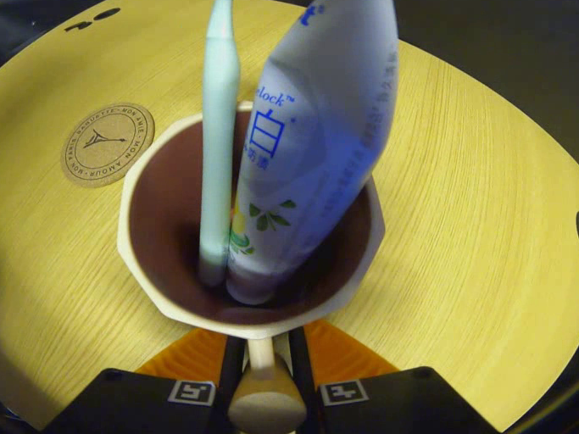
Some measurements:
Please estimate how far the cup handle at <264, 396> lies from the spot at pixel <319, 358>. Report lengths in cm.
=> 3.8 cm
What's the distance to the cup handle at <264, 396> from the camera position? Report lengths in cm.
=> 6.5 cm
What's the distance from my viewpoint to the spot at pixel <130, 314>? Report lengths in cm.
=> 13.8 cm
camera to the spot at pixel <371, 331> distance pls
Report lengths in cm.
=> 15.3 cm
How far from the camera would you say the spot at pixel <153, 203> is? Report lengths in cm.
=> 8.5 cm
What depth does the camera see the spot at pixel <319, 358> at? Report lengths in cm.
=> 9.8 cm
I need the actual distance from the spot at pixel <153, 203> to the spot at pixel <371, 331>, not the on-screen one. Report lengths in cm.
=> 14.8 cm
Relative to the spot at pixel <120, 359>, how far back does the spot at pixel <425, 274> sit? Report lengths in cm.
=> 4.3 cm
